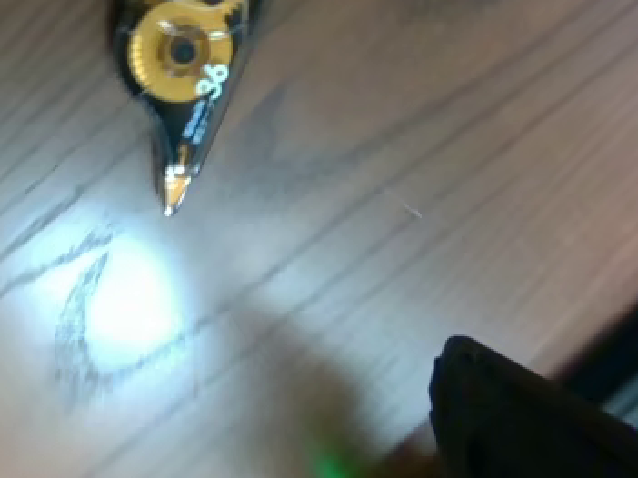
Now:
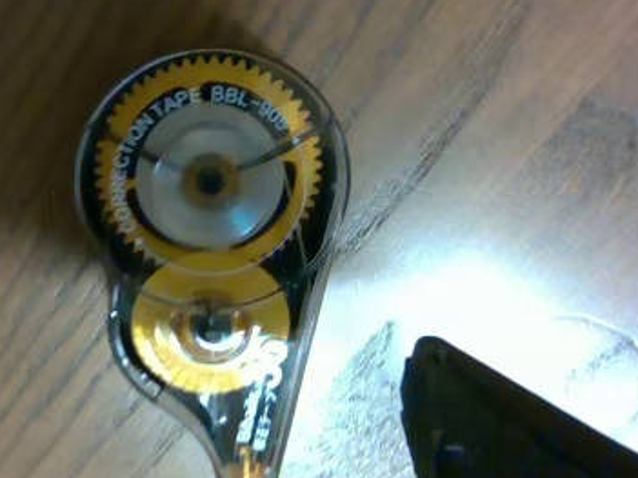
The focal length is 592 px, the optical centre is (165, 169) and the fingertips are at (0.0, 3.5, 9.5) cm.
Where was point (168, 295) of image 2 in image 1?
[160, 23]
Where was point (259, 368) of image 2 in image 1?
[207, 83]
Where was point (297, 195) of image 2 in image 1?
out of view
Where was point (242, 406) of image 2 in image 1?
[191, 111]
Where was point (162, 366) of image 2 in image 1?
[144, 75]
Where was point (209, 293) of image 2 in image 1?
[189, 21]
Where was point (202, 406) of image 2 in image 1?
[164, 108]
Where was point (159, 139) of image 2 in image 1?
out of view
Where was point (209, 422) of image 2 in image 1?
[166, 119]
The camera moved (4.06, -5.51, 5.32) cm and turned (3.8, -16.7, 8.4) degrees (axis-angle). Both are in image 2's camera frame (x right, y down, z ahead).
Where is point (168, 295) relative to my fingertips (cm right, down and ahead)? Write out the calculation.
Match in image 1: (160, 23)
Lens distortion: small
Without the rotation = (160, 23) rotated by (-3.8, 16.7, -8.4) degrees = (316, 49)
Disparity in y = 49 − 295 = -246 px
Pixels from centre = 49 − 169 = -120 px
Depth = (focal length × move down − pixels from centre × move ahead) / disparity = (592 × (-5.51) − (-120) × 5.32) / (-246) = (-3261.92 − (-638.4)) / (-246) = -2623.52 / (-246) = 10.7 cm
Right of the camera = (x − centre x) × depth / focal length = (168 − 165) × 10.7 / 592 = 0.1 cm
Down from the camera = (y − centre y) × depth / focal length = (295 − 169) × 10.7 / 592 = 2.3 cm
From the fingertips = (right, down, depth) − fingertips = (0.1, 2.3, 10.7) − (0.0, 3.5, 9.5) = (0.1, -1.2, 1.2) cm
Would the fingertips close on that exact spot? no
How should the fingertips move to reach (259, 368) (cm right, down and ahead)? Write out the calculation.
Match in image 1: (207, 83)
Lens distortion: small
Without the rotation = (207, 83) rotated by (-3.8, 16.7, -8.4) degrees = (376, 100)
Disparity in y = 100 − 368 = -268 px
Pixels from centre = 100 − 169 = -69 px
Depth = (focal length × move down − pixels from centre × move ahead) / disparity = (592 × (-5.51) − (-69) × 5.32) / (-268) = (-3261.92 − (-367.08)) / (-268) = -2894.84 / (-268) = 10.8 cm
Right of the camera = (x − centre x) × depth / focal length = (259 − 165) × 10.8 / 592 = 1.7 cm
Down from the camera = (y − centre y) × depth / focal length = (368 − 169) × 10.8 / 592 = 3.6 cm
From the fingertips = (right, down, depth) − fingertips = (1.7, 3.6, 10.8) − (0.0, 3.5, 9.5) = (1.7, 0.1, 1.3) cm
Would the fingertips close on that exact spot? maybe
